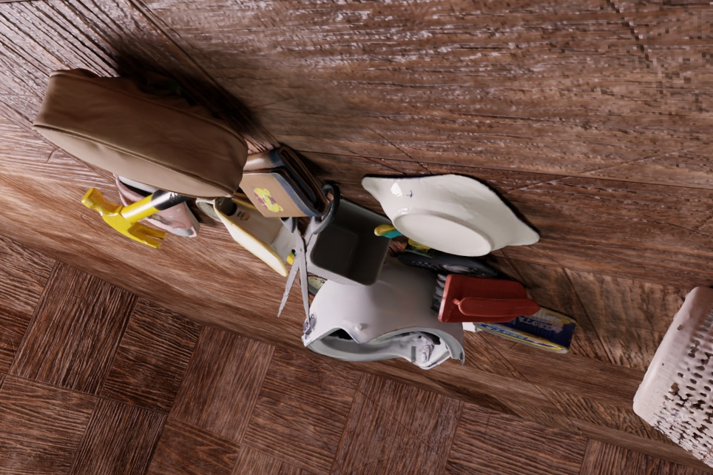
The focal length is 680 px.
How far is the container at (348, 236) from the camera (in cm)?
87.3
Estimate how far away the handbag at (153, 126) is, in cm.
68.5
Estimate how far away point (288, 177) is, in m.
0.76
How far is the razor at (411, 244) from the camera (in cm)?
81.9
